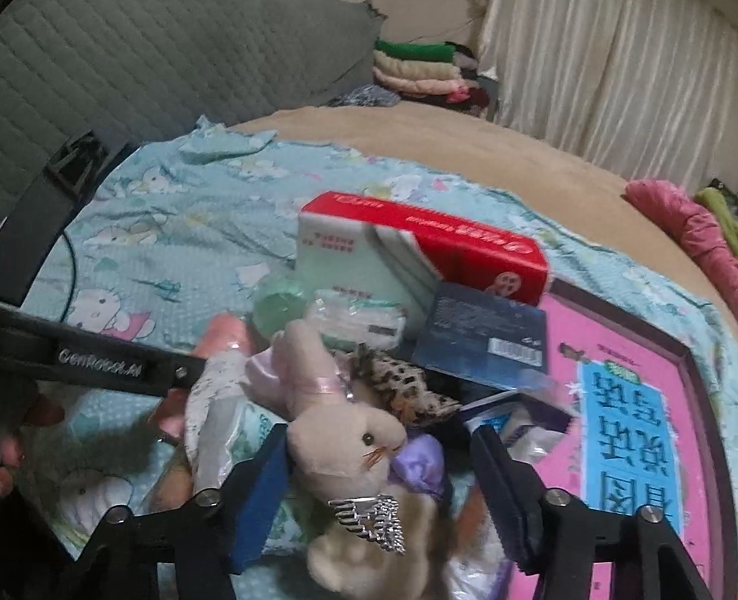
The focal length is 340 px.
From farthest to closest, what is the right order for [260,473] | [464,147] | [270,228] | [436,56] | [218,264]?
1. [436,56]
2. [464,147]
3. [270,228]
4. [218,264]
5. [260,473]

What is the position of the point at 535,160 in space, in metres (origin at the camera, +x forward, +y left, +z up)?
(0.942, -0.526, 0.472)

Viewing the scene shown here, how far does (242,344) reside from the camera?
20.7 cm

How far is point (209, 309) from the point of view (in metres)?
0.246

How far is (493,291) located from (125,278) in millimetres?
316

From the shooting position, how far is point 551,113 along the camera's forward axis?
2097 mm

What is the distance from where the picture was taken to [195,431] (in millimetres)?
122

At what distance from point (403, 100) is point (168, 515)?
6.507ft

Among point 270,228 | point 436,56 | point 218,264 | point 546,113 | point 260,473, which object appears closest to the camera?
point 260,473

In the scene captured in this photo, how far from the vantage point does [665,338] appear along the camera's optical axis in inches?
10.47

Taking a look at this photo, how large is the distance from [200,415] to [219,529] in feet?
0.263

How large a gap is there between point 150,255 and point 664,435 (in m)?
0.515

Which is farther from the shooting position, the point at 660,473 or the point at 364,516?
the point at 660,473

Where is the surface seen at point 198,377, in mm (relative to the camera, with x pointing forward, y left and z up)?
(154, 87, -37)

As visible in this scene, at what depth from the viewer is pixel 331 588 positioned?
0.302 ft

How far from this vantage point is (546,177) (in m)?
0.776

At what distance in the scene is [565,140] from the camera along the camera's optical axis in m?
2.177

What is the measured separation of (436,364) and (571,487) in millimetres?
126

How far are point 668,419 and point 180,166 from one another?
2.354 feet

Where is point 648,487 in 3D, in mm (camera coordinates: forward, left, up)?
(155, -206, -130)

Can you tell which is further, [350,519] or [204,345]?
[204,345]

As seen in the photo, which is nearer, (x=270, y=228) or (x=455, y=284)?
(x=455, y=284)

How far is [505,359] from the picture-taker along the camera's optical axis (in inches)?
6.40
